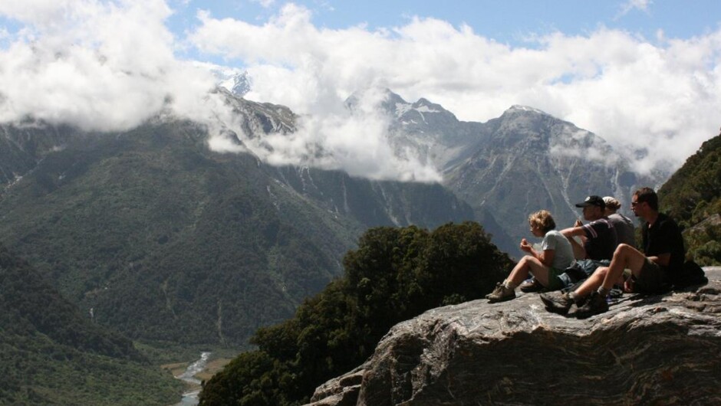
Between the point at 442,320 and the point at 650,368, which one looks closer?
the point at 650,368

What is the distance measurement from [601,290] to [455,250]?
36416mm

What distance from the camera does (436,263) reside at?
53.7 m

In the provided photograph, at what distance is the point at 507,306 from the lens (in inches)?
765

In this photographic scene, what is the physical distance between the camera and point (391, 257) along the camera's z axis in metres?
59.8

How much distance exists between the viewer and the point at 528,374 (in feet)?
57.8

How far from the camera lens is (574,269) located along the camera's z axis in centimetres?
1898

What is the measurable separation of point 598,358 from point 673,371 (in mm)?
1641

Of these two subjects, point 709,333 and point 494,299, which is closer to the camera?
point 709,333

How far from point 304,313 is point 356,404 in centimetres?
3957

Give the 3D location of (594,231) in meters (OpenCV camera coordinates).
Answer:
(6.57, 0.81, 19.92)

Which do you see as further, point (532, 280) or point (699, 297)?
point (532, 280)

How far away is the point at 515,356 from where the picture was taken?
17812mm

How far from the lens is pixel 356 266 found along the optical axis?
198ft

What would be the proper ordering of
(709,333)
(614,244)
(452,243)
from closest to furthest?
1. (709,333)
2. (614,244)
3. (452,243)

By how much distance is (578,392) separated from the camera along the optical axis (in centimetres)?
1691

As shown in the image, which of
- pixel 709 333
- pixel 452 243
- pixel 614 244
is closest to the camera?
pixel 709 333

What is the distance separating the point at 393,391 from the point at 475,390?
340 cm

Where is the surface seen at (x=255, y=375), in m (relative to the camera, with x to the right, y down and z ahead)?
(-9.10, 15.04, 61.59)

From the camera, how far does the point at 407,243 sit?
199ft

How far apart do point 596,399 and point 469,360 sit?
3370 mm

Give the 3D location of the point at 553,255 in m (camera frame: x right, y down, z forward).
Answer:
(5.35, 1.46, 19.62)

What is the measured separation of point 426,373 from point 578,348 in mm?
4823
